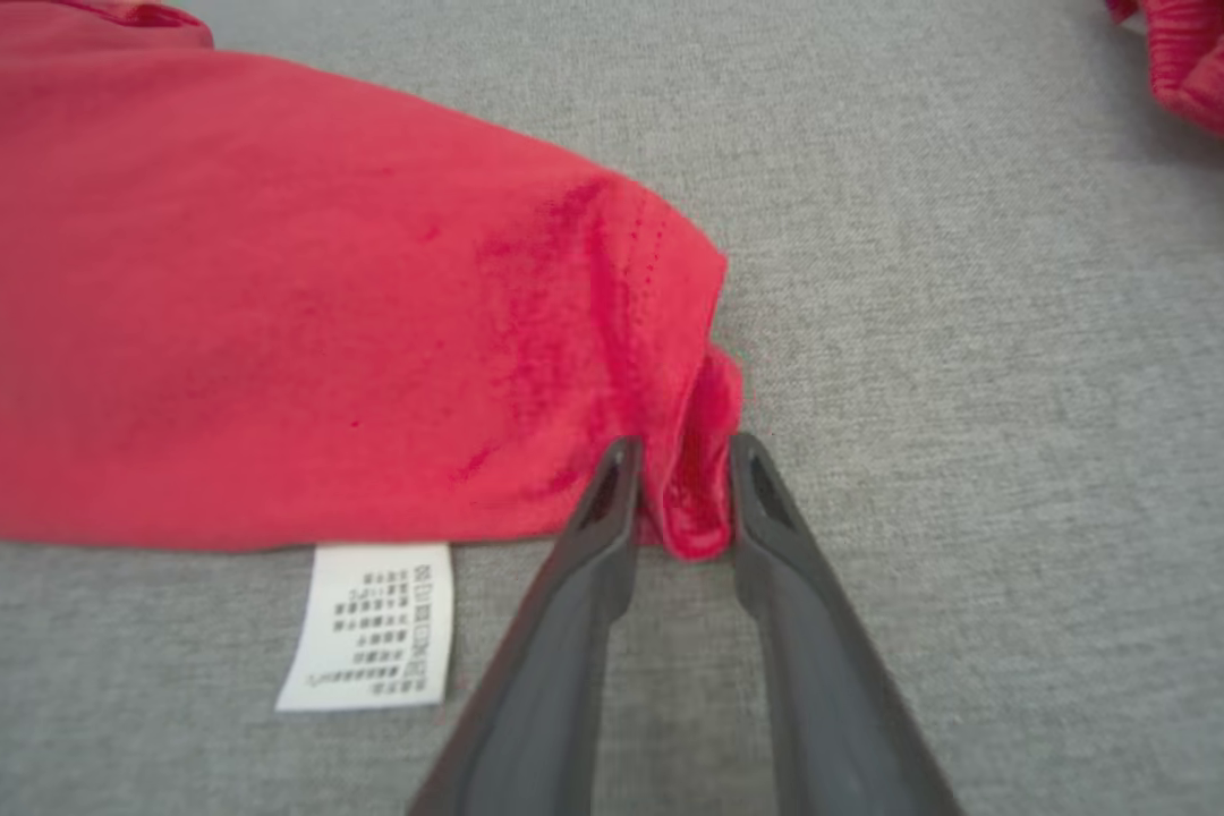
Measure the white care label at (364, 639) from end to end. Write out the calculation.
Real span ≈ 2.7 cm
Endpoints: (362, 546), (366, 709)
Span in the image = √((366 - 362)² + (709 - 546)²) = 163 px
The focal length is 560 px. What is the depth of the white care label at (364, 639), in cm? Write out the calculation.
Distance from the camera = focal length × real span / span in the image = 560 × 2.7 / 163 = 9.3 cm
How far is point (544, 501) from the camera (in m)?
0.097
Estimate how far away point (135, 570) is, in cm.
10.2
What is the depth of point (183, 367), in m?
0.102
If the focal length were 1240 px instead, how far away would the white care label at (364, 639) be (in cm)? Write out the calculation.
Distance from the camera = focal length × real span / span in the image = 1240 × 2.7 / 163 = 20.5 cm
